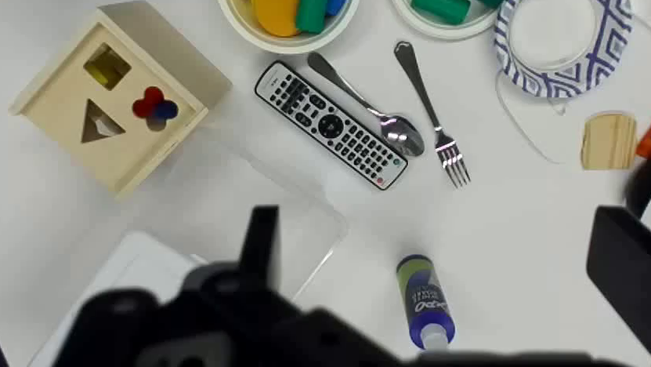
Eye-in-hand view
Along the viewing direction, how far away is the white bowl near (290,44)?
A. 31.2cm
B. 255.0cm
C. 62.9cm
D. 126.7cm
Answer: C.
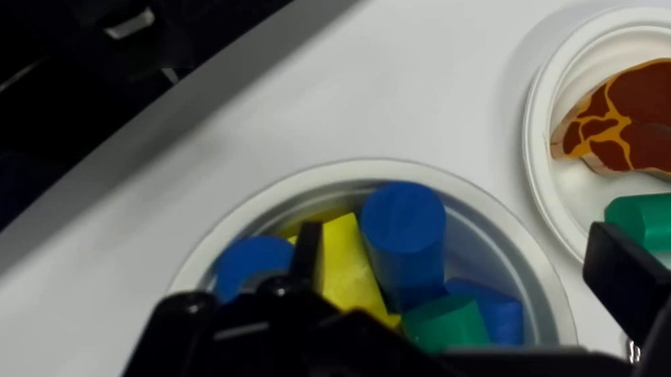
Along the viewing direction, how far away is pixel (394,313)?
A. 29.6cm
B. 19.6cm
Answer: B.
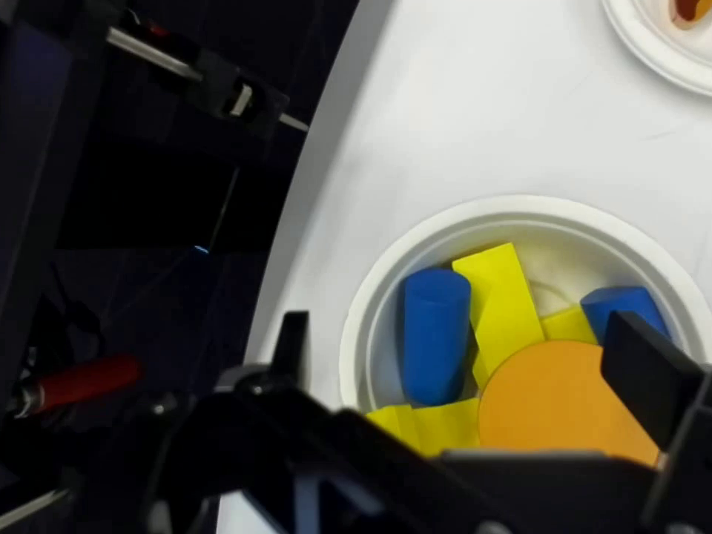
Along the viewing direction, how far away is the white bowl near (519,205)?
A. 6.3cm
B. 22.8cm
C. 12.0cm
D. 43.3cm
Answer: B.
